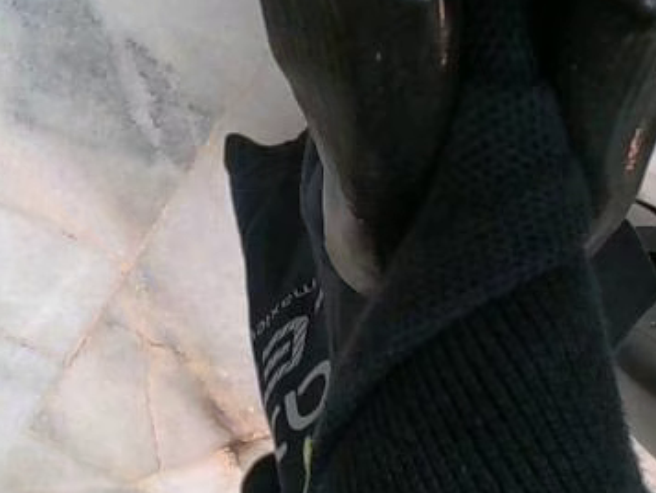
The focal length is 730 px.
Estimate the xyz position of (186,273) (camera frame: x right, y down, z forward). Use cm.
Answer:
(-15.3, 3.1, 83.1)

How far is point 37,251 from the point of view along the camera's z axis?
32.49 inches

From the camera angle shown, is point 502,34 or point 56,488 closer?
point 502,34

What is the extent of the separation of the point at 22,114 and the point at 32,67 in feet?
0.160

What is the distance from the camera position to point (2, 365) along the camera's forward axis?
870mm

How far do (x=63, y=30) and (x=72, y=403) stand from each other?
1.357ft

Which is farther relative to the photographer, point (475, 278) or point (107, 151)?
point (107, 151)

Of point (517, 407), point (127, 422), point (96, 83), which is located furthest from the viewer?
point (127, 422)

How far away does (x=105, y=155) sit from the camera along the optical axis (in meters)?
0.791

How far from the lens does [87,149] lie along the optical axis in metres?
0.790

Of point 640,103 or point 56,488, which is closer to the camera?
point 640,103

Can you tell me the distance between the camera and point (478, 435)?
5.7 cm

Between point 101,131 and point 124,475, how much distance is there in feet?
1.369

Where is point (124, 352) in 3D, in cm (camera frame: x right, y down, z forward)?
(-23.0, 12.2, 86.1)

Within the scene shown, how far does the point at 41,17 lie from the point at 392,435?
780 mm

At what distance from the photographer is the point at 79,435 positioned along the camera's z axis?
0.896m

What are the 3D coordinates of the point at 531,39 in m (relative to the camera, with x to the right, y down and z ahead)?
(0.017, -0.017, 0.062)

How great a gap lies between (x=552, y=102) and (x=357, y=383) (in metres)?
0.030

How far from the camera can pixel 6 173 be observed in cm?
80.0

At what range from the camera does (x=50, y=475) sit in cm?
91.4

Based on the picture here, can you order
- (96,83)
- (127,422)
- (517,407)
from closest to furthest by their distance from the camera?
(517,407) < (96,83) < (127,422)

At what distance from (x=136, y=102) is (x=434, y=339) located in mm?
755

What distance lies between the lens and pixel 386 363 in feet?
0.204
